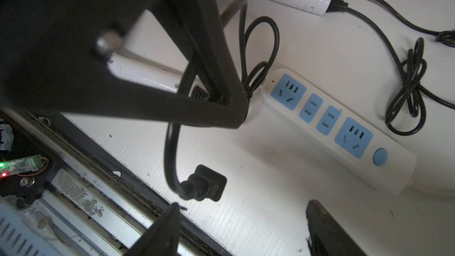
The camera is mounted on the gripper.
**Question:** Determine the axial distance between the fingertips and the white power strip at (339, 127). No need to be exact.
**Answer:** approx. 12 centimeters

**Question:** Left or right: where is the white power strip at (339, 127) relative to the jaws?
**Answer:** right

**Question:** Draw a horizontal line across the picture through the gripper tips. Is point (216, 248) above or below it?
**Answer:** below

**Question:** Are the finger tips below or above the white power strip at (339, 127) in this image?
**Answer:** below

